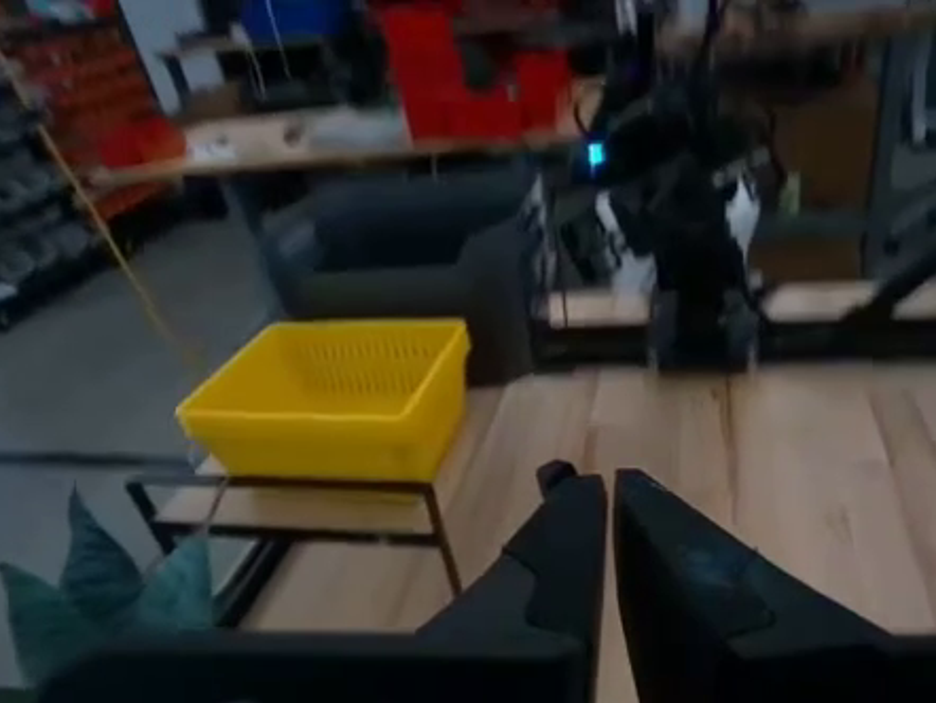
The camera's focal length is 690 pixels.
Could a parallel gripper set to 8 centimetres close around the yellow basket at (322, 380)?
No
how far between the small green plant at (111, 602) and the yellow basket at (322, 380)
Roughly is fine.
21 centimetres
